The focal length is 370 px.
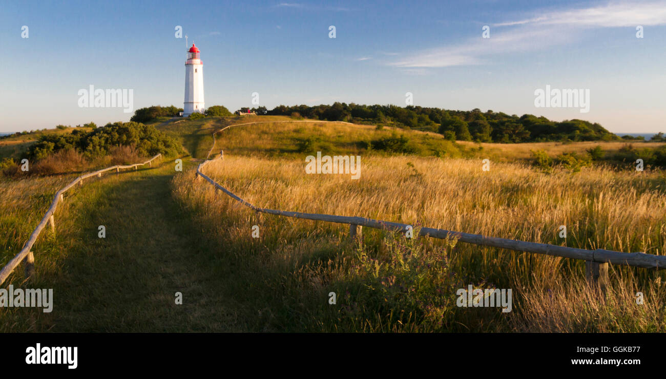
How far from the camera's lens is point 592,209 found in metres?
6.66

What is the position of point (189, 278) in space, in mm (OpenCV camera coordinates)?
(-2212, 1373, 5781)

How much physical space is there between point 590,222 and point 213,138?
111ft

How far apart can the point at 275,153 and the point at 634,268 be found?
93.0ft

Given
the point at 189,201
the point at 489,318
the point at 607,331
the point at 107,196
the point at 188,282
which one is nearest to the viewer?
the point at 607,331

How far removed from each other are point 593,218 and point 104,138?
87.5 feet

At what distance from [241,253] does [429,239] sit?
2989 millimetres

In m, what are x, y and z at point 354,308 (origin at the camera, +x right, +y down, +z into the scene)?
(0.22, 1.20, 3.79)

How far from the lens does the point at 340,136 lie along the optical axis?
120 ft

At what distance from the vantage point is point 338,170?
15641 mm

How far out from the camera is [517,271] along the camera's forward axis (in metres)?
4.48

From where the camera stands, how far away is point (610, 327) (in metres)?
3.16

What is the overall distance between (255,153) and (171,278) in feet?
84.2

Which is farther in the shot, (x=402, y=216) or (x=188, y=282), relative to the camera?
(x=402, y=216)

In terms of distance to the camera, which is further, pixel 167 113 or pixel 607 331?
pixel 167 113

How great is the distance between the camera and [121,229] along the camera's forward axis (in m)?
8.31

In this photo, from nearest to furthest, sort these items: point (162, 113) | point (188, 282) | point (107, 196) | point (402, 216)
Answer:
point (188, 282) < point (402, 216) < point (107, 196) < point (162, 113)

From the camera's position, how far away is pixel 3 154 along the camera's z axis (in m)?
32.8

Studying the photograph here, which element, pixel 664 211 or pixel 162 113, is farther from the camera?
pixel 162 113

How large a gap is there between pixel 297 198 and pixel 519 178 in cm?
732

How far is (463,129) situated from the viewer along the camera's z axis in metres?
50.1

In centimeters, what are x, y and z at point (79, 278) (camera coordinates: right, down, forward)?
(-386, 136, 570)

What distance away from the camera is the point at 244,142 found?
114 ft
